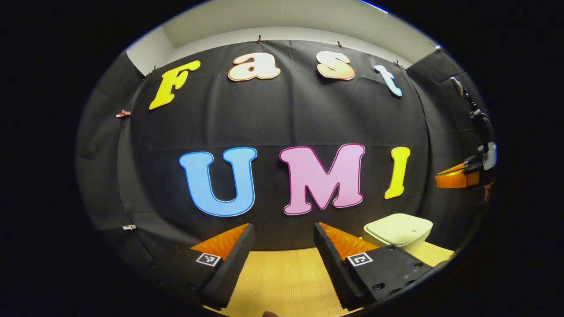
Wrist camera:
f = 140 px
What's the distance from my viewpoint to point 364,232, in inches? ~13.6in
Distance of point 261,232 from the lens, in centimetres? ~52.3cm
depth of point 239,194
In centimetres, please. ~46.8cm
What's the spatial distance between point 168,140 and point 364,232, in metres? ~0.844m
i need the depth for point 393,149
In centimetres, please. ~49.3cm
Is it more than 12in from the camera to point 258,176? yes
